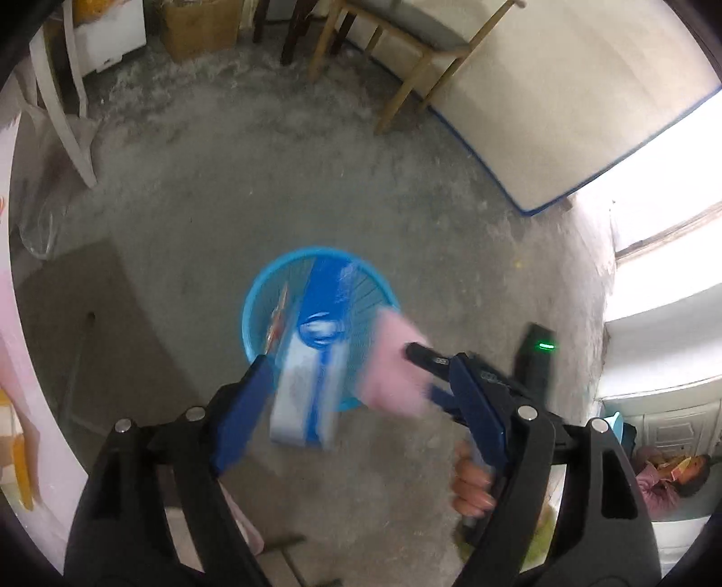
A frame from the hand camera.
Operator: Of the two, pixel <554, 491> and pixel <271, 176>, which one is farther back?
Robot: Pixel <554, 491>
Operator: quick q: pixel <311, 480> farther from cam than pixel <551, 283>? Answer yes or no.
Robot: No
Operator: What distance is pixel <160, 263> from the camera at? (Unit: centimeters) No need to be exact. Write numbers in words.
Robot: Fifty-two centimetres
